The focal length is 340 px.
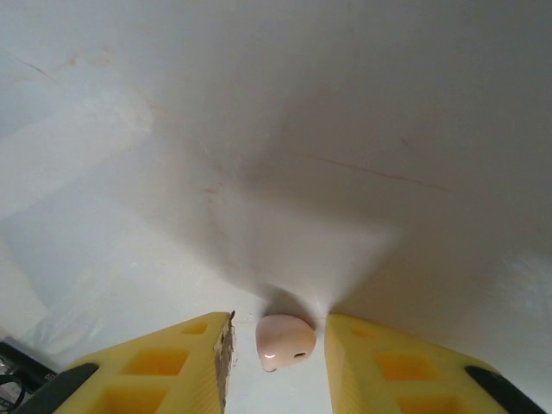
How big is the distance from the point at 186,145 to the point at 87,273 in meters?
0.10

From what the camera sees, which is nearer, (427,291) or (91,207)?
(427,291)

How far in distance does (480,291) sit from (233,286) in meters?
0.06

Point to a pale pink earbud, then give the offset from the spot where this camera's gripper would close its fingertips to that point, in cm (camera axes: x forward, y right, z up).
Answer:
[285, 341], offset (-0.5, 0.2, -0.2)

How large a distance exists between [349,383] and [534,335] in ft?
0.12

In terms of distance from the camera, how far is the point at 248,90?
62 mm

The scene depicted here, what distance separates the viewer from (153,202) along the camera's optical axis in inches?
3.68

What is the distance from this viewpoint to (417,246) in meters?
0.07

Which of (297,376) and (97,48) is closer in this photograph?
(97,48)

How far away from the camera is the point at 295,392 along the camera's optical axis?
0.12m

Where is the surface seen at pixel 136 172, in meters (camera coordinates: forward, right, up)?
(0.089, -0.036, 0.009)

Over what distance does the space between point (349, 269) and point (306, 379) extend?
5.9cm

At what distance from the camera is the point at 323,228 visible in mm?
73

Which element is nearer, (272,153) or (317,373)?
(272,153)

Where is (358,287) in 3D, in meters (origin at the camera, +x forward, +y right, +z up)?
(0.079, 0.020, -0.019)

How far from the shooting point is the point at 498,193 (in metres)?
0.05

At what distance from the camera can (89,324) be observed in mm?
183

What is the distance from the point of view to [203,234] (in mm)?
92
